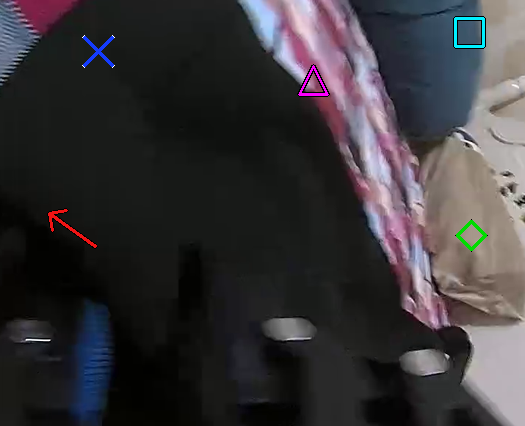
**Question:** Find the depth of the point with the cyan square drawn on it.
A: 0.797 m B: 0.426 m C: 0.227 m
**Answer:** A

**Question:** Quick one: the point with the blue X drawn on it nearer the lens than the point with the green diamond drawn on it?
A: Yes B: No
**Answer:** A

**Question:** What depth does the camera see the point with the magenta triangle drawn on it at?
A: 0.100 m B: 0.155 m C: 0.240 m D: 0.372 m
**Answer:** D

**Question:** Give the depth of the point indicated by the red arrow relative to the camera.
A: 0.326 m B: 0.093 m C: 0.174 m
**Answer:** B

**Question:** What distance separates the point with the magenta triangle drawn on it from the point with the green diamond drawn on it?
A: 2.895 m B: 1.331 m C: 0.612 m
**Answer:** C

